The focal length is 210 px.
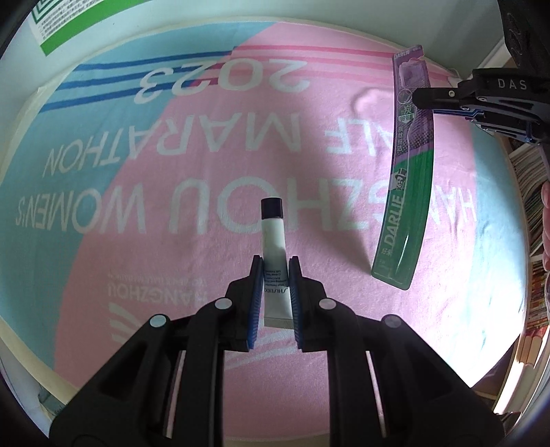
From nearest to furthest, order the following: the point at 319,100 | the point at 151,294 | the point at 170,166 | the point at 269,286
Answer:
the point at 269,286, the point at 151,294, the point at 170,166, the point at 319,100

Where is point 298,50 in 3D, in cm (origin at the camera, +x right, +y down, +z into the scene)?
(3.2, -23.6, 23.7)

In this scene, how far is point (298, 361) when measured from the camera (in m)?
0.140

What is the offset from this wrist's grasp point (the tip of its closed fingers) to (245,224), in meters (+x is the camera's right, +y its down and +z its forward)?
(-0.024, -0.027, 0.035)

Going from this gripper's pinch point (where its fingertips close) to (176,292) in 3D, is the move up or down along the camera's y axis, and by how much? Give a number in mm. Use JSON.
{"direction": "down", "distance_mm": 26}

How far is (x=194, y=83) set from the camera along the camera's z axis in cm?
20.4

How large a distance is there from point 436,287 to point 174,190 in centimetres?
27.2

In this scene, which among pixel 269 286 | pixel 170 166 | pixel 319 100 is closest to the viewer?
pixel 269 286

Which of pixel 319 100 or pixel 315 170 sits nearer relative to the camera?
pixel 315 170

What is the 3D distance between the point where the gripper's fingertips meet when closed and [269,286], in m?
0.017

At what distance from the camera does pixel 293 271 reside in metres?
0.104

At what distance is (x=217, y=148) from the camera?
182 mm

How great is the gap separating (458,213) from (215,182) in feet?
0.915

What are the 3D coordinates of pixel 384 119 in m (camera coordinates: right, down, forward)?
(0.130, -0.115, 0.213)

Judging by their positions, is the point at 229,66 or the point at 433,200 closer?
the point at 433,200

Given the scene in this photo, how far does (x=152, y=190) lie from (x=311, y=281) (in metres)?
0.155

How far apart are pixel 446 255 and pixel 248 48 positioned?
0.363 meters

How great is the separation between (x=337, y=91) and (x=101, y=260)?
12.25 inches

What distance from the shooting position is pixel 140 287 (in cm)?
14.3

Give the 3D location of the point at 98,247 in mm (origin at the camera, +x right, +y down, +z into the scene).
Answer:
(-167, 30, 146)

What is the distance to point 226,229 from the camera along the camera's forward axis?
0.163 metres

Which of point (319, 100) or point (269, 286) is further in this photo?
point (319, 100)

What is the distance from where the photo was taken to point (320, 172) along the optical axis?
184 millimetres

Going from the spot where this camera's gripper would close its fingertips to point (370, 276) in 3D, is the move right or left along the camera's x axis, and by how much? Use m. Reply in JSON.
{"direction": "right", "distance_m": 0.080}

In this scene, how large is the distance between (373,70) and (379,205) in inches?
8.92

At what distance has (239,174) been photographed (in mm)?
176

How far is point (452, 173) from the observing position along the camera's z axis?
206mm
